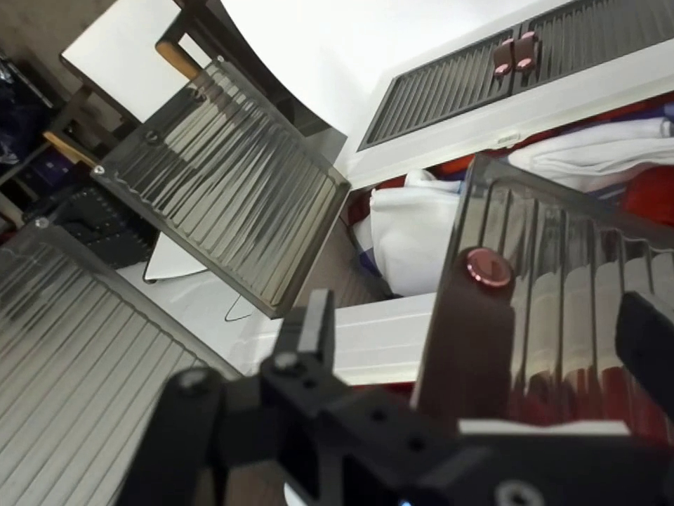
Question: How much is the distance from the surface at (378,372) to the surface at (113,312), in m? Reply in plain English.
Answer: About 0.186 m.

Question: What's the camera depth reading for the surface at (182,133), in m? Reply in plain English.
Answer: The surface at (182,133) sits about 0.465 m away.

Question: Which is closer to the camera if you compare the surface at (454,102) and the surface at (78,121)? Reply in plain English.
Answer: The surface at (454,102) is closest.

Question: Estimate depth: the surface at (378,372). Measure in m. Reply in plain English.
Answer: Around 0.348 m.

